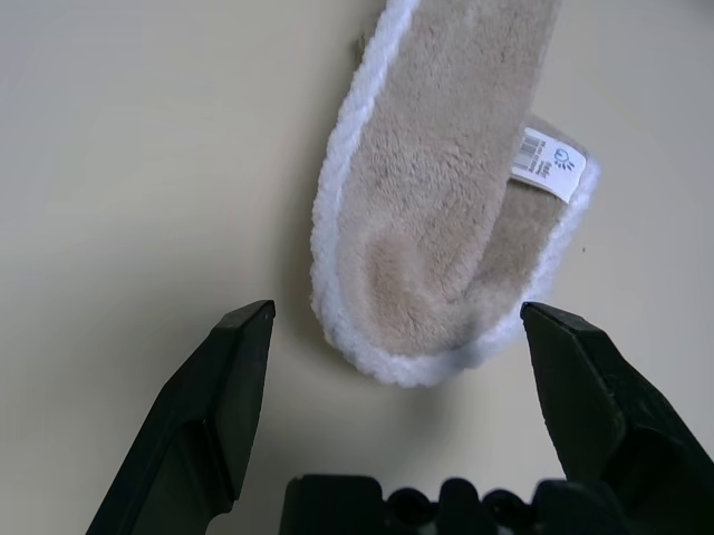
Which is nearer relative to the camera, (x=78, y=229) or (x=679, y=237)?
(x=78, y=229)

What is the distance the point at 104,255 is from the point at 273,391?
8.6 centimetres

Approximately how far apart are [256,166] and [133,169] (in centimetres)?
5.2

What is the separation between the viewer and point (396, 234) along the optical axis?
0.162 meters

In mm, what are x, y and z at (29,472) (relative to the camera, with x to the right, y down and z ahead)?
(-107, 66, 144)

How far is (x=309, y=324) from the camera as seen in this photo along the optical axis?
18.0 centimetres

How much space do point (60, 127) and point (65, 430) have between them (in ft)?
0.416

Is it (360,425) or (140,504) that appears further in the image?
(360,425)

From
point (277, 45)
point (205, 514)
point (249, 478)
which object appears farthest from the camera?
point (277, 45)

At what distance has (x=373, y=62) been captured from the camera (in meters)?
0.164

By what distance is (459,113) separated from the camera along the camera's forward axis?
17.0 centimetres

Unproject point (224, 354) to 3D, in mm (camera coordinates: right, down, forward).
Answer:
(-28, 18, 93)

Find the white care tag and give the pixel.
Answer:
(551,164)

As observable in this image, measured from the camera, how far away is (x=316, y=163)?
0.681 feet

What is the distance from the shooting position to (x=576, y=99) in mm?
259

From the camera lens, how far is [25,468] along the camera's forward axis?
0.144 metres

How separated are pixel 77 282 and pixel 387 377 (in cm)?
12.3

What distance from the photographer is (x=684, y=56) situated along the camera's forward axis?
299 mm
